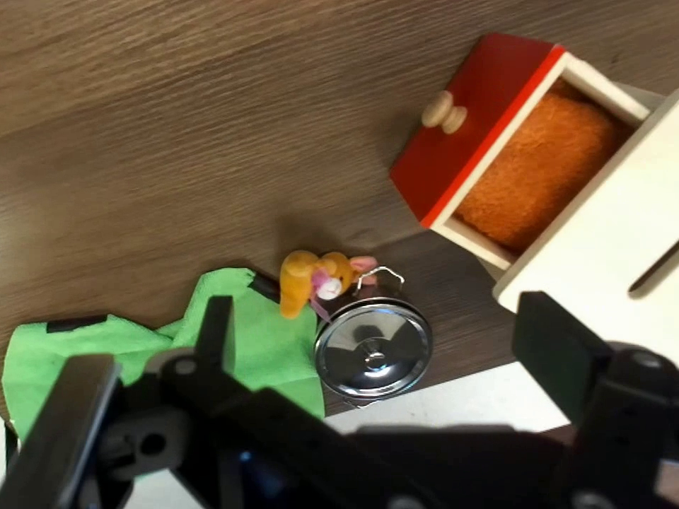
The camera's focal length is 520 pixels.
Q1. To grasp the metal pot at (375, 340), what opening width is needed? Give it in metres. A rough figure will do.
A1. ~0.09 metres.

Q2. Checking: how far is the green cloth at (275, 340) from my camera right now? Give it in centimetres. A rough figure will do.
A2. ~44 centimetres.

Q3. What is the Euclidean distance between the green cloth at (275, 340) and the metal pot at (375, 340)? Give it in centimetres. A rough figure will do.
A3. ~9 centimetres.

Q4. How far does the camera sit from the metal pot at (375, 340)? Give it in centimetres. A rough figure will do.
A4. ~41 centimetres.

